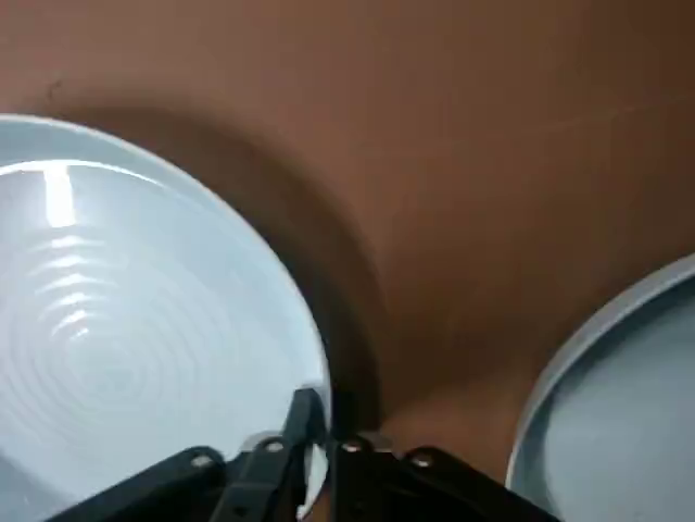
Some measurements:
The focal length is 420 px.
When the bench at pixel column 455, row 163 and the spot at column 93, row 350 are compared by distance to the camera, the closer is the bench at pixel column 455, row 163.
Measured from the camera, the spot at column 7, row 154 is 13.9 centimeters away.
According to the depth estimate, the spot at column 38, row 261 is 15.2 centimeters from the camera.
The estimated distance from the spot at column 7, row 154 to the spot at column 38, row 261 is 3.8 centimeters.
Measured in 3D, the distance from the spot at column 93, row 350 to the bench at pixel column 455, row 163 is 15.1 centimeters.
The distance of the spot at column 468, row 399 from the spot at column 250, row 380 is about 8.3 centimeters.
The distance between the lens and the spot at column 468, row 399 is 15.9 centimeters.
